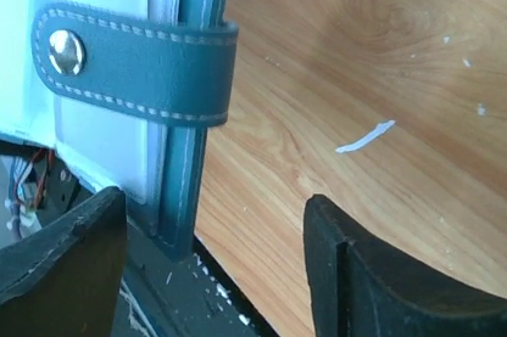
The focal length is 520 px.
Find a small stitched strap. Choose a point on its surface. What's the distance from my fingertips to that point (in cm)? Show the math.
Where the fingertips would meet: pixel (213, 199), depth ≈ 14.9 cm
Small stitched strap: pixel (155, 74), depth ≈ 11.7 cm
Forward = object depth − fingertip depth = 11.7 − 14.9 = -3.2 cm
Right of the fingertips ≈ -1.2 cm
Down from the fingertips ≈ -3.2 cm
Distance = √(forward² + right² + down²) = √((-3.2)² + (-1.2)² + (-3.2)²) = 4.7 cm
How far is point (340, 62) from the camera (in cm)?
26.2
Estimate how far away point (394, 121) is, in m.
0.236
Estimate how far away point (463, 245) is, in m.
0.206
